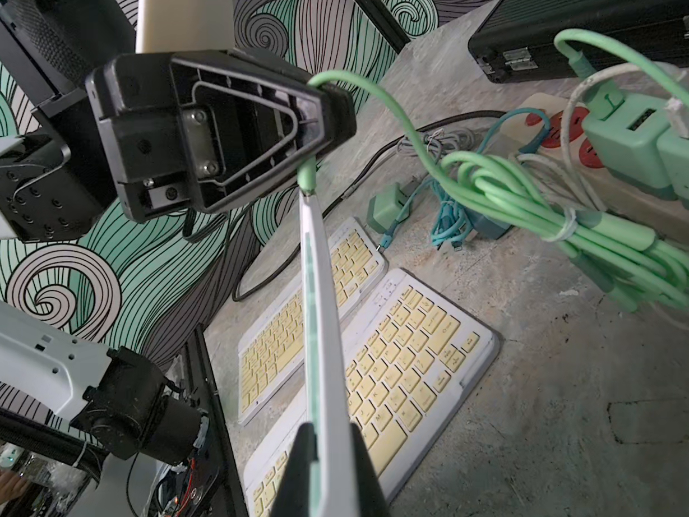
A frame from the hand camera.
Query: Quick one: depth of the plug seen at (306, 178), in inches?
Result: 5.8 inches from the camera.
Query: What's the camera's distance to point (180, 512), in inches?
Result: Close to 16.3 inches.
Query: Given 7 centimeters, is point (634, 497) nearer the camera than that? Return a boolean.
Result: false
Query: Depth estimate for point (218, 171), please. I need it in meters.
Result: Estimated at 0.168 meters.
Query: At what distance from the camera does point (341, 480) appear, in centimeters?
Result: Point (341, 480) sits about 6.9 centimeters away.
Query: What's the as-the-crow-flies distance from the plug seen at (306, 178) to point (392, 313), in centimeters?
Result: I'd say 23.0 centimeters.
